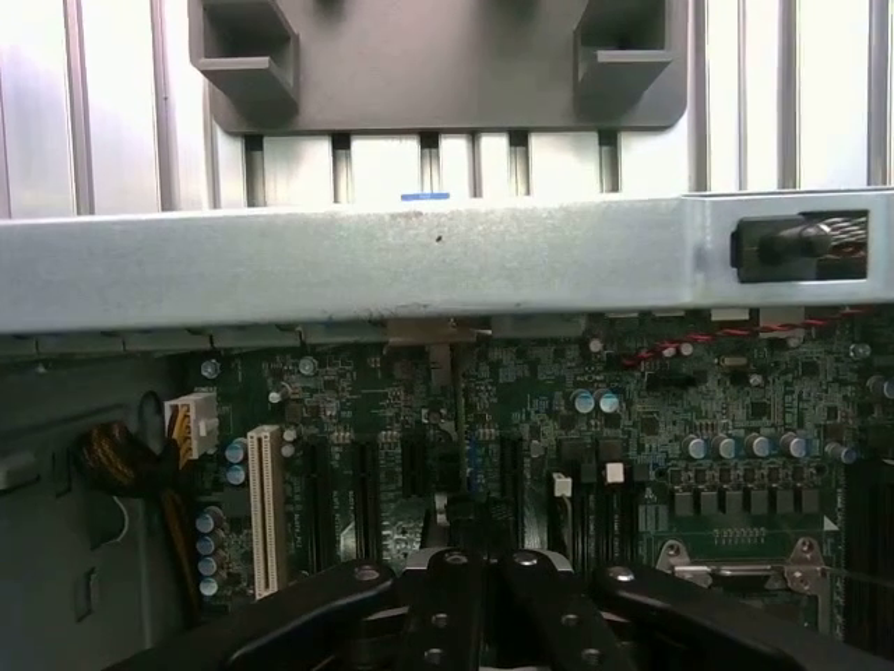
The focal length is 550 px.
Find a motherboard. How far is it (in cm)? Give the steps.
Location: (687, 443)
Opposite edges: (192, 473), (852, 473)
Size in the image = 852 - 192 = 660 px
True size ≈ 27.7 cm
Depth = focal length × true size / size in the image = 550 × 27.7 / 660 = 23.1 cm
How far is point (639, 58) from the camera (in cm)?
20.0
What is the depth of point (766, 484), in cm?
22.7
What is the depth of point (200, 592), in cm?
23.1
